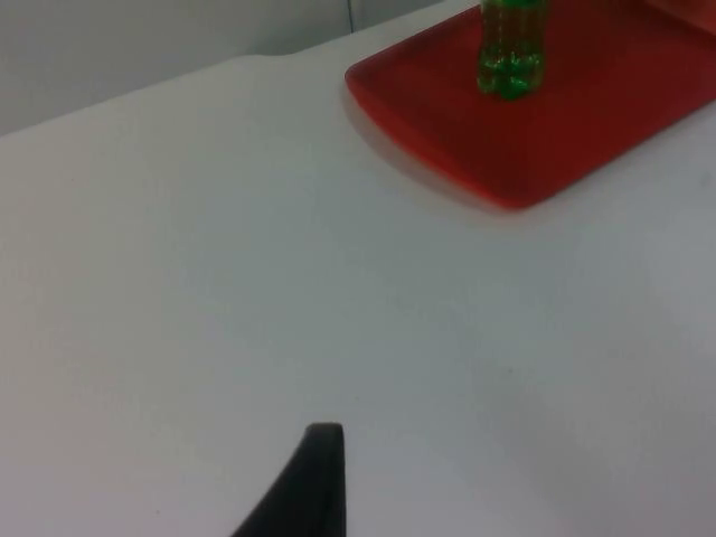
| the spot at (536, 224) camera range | 0.547m |
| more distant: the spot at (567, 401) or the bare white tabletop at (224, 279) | the bare white tabletop at (224, 279) |
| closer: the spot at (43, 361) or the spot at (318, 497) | the spot at (318, 497) |
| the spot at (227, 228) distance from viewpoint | 0.575m |
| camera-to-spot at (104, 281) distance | 0.548m |
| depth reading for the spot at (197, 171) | 0.628m |
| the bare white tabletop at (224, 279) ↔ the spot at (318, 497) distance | 0.455m |
